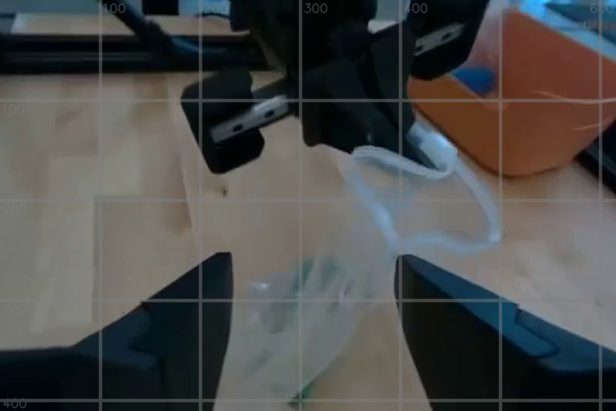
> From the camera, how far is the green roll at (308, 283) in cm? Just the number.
36.6
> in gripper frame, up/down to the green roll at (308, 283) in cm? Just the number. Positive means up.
-14.5
